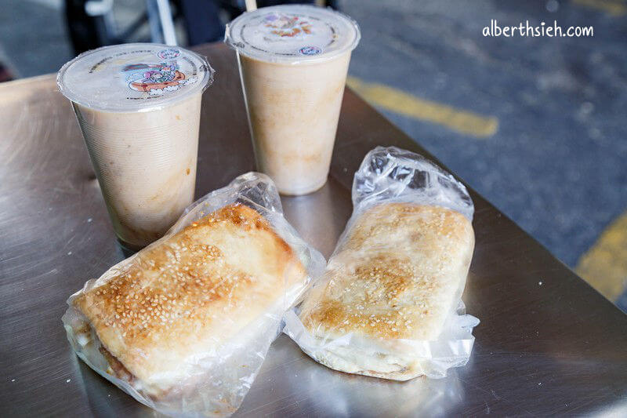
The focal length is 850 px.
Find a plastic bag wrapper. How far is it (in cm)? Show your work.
Pixel: (238, 351)
Edges: (149, 405), (280, 205)
Size in the image = sqrt((280 - 149)^2 + (405 - 205)^2) = 239 px
Physical size: about 13.5 cm
Depth = focal length * physical size / size in the image = 850 * 13.5 / 239 = 48.0 cm
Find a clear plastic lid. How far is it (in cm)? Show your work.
Pixel: (133, 78)
Edges: (56, 82), (213, 71)
Size in the image = sqrt((213 - 56)^2 + (82 - 71)^2) = 157 px
Physical size: about 9.6 cm
Depth = focal length * physical size / size in the image = 850 * 9.6 / 157 = 52.0 cm
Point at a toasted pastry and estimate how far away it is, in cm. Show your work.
Pixel: (186, 298)
Edges: (92, 359), (282, 239)
Size in the image = sqrt((282 - 92)^2 + (359 - 239)^2) = 225 px
Physical size: about 12.7 cm
Depth = focal length * physical size / size in the image = 850 * 12.7 / 225 = 48.0 cm
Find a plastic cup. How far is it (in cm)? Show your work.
Pixel: (139, 130)
Edges: (130, 44), (150, 241)
Size in the image = sqrt((150 - 130)^2 + (241 - 44)^2) = 198 px
Physical size: about 12.2 cm
Depth = focal length * physical size / size in the image = 850 * 12.2 / 198 = 52.4 cm
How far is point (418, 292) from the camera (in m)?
0.500
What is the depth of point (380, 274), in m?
0.512
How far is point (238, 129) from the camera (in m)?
0.692
